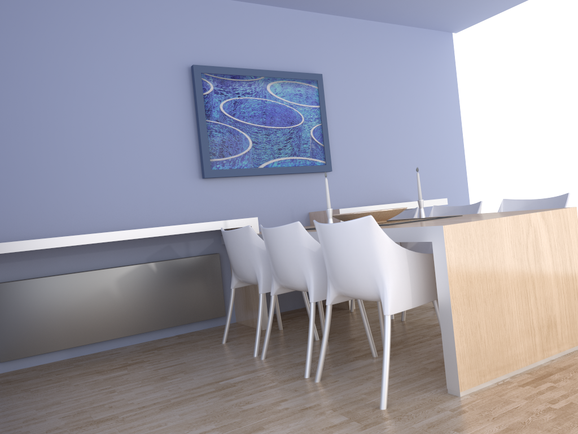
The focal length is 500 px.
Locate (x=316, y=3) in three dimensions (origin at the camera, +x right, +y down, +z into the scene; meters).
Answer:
(0.25, -1.92, 4.50)

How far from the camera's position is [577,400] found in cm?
194

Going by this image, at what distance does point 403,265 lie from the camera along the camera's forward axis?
217 centimetres

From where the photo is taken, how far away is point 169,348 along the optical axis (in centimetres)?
346

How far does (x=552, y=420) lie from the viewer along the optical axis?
5.88 ft

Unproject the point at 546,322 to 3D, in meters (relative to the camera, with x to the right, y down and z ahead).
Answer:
(1.24, 0.51, 2.42)

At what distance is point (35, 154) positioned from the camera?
11.2 feet

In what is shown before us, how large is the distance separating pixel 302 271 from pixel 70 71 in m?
2.29

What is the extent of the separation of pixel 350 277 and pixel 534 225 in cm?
95

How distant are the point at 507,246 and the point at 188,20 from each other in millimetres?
3052

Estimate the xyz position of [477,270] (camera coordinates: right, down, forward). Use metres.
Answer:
(0.82, 0.23, 2.18)

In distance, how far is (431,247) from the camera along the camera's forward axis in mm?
3693

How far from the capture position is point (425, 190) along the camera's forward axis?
532 centimetres

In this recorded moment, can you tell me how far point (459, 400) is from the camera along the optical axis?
2049 millimetres

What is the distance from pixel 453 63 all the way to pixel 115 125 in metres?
3.84

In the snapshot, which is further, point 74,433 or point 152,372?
point 152,372

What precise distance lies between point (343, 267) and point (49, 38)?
2724mm

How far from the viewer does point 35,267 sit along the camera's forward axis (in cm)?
339

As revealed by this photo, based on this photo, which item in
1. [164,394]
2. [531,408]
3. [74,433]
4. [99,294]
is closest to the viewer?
[531,408]

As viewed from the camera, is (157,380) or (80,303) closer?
(157,380)

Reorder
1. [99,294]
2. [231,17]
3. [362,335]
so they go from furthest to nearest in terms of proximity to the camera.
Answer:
1. [231,17]
2. [99,294]
3. [362,335]

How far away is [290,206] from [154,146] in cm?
128

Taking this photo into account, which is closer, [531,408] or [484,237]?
[531,408]
